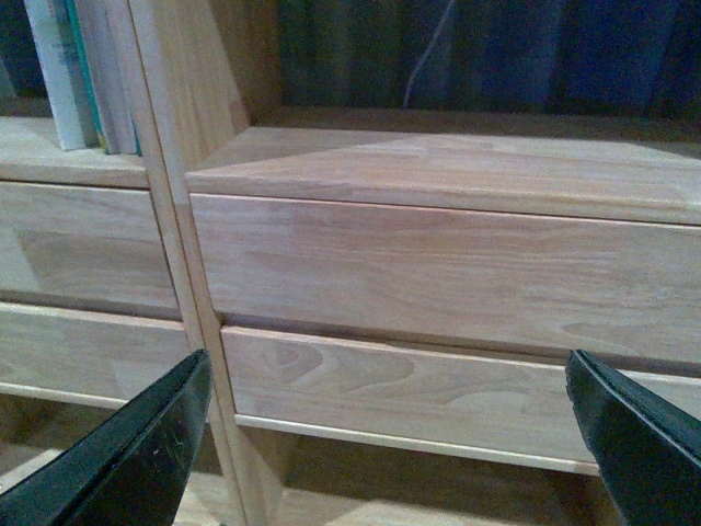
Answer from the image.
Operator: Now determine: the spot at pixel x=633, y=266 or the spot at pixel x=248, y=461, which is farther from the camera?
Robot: The spot at pixel x=248, y=461.
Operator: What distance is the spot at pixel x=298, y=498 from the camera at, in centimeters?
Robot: 77.9 centimetres.
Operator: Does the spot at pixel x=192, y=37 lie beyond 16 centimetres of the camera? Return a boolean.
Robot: True
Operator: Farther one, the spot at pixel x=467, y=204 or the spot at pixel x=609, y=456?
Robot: The spot at pixel x=467, y=204.
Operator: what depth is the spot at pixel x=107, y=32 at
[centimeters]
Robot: 35.5 centimetres.
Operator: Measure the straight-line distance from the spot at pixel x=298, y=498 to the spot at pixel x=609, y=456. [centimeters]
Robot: 80.2 centimetres.
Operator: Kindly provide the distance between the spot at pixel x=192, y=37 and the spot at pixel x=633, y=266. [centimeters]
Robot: 41.5 centimetres.
